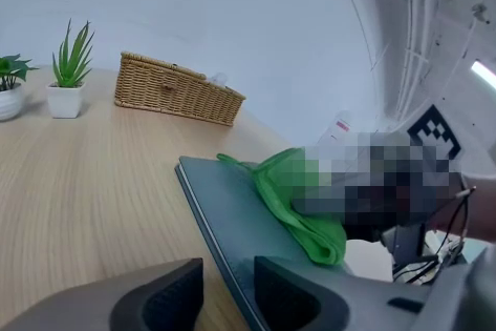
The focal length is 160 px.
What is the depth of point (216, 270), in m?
0.113
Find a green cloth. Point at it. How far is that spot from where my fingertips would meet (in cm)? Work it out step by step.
Where the fingertips would meet: pixel (237, 250), depth ≈ 11.0 cm
Green cloth: pixel (285, 172), depth ≈ 17.7 cm
Ahead = object depth - fingertip depth = 17.7 - 11.0 = 6.7 cm
Right of the fingertips ≈ 6.1 cm
Down from the fingertips ≈ -5.9 cm
Distance = sqrt(ahead^2 + right^2 + down^2) = sqrt(6.7^2 + 6.1^2 + (-5.9)^2) = 10.8 cm
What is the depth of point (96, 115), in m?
0.205
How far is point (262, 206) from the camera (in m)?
0.183
